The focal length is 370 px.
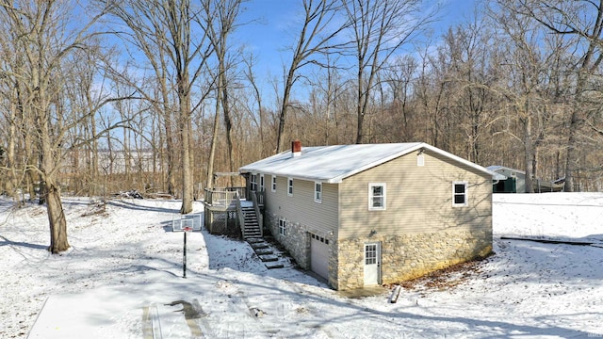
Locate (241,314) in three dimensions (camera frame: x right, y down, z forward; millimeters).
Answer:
(-1720, 4157, 10758)

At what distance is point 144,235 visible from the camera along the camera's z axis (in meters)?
19.6

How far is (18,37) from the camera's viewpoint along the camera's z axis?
14289 millimetres

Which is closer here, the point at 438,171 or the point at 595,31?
the point at 438,171

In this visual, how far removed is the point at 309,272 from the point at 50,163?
12.1m

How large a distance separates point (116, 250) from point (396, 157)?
13.3 metres

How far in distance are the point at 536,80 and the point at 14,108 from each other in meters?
25.5

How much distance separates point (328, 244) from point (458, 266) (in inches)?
216

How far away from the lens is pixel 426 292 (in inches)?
513

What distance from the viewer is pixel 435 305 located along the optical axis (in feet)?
38.3

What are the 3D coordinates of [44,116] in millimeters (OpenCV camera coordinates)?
(-10789, -2237, 15727)

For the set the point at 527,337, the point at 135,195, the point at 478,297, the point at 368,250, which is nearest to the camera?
the point at 527,337

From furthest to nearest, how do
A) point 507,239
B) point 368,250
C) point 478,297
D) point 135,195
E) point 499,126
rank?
point 499,126
point 135,195
point 507,239
point 368,250
point 478,297

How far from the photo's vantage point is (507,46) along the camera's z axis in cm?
2703

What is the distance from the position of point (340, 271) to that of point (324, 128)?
30.9 m

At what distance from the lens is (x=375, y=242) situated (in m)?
14.3

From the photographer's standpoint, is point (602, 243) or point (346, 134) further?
point (346, 134)

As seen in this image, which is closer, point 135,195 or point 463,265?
point 463,265

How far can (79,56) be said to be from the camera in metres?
17.6

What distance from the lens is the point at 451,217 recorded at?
15.4m

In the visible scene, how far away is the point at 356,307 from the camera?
1183 centimetres

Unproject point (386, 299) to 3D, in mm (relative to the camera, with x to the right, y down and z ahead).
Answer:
(2875, 4399, 12617)

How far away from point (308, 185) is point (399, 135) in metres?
27.4
